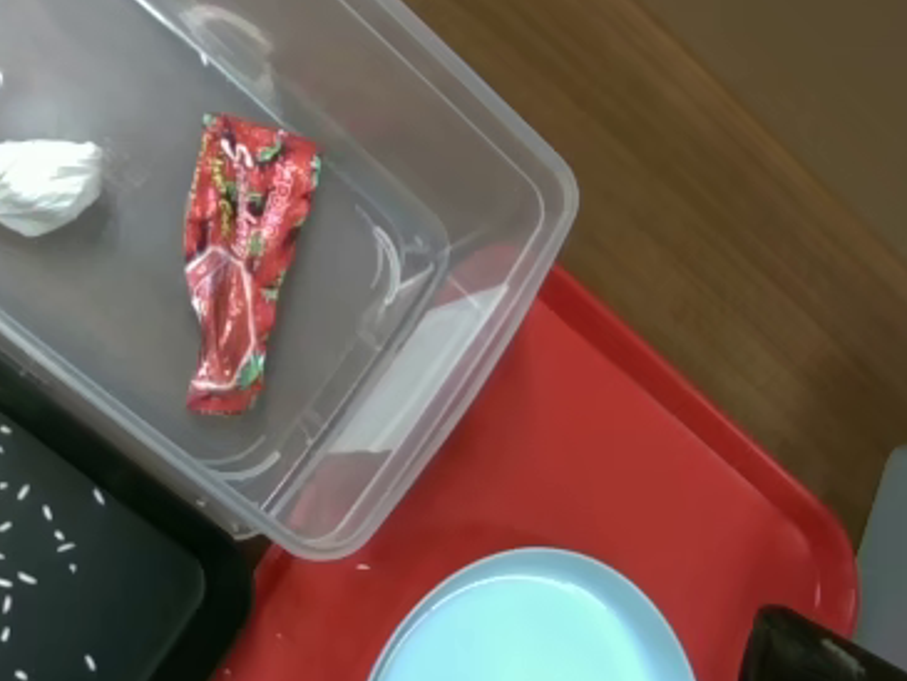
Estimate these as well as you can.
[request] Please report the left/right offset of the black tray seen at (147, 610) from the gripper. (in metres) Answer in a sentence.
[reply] To line the gripper up with the black tray, it needs to move 0.082 metres to the left.
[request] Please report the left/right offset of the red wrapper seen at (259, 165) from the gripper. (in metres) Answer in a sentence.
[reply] To line the gripper up with the red wrapper, it needs to move 0.044 metres to the left.
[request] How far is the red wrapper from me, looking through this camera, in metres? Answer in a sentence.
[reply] Judging by eye, the red wrapper is 0.363 metres from the camera.
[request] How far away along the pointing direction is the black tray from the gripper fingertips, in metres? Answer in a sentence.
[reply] Looking down the gripper's axis, the fingertips are behind the black tray by 0.172 metres.
